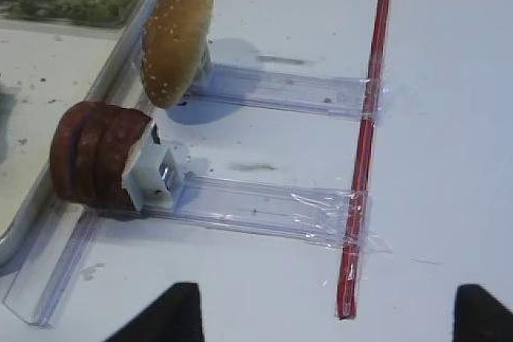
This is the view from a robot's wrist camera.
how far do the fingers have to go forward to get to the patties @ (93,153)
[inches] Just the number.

7

